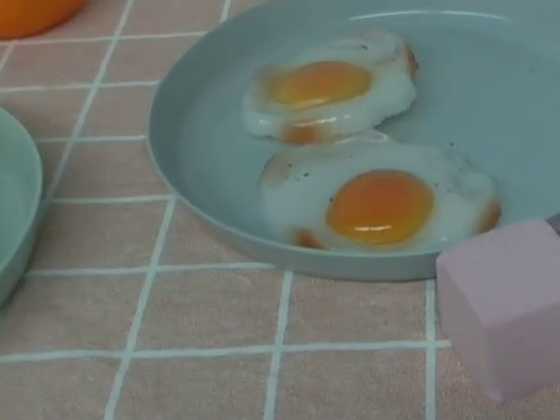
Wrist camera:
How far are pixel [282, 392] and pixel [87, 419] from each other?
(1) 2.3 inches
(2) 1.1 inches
(1) 2.3 inches
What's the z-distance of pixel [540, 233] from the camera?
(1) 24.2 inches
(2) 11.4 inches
(2) 11.4 inches
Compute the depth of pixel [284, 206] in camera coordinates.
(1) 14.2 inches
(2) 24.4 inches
(1) 14.2 inches
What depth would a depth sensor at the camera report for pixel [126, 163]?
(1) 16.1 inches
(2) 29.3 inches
(1) 16.1 inches
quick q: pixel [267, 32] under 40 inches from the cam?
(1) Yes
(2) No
(1) Yes
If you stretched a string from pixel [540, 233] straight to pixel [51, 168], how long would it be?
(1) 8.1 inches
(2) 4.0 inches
(1) 8.1 inches
